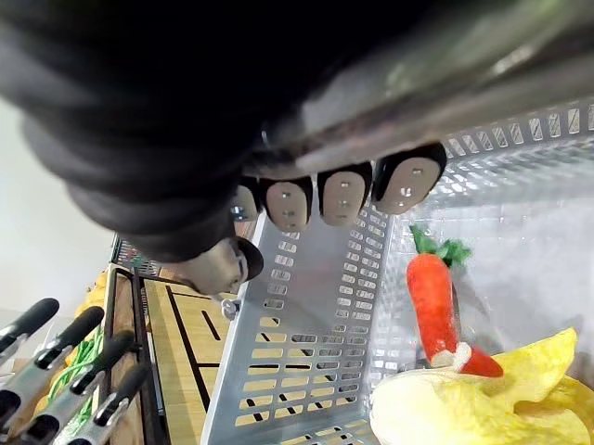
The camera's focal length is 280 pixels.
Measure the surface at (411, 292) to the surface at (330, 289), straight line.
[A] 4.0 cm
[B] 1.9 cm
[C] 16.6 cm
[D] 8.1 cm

D

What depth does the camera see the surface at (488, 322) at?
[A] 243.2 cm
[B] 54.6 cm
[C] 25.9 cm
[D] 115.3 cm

C

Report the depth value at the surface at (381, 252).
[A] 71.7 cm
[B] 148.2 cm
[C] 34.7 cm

C

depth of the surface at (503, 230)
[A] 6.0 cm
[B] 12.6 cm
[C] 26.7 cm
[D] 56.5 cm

C

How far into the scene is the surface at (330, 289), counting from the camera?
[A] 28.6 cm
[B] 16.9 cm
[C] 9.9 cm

A

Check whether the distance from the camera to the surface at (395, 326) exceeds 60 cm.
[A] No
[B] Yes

A

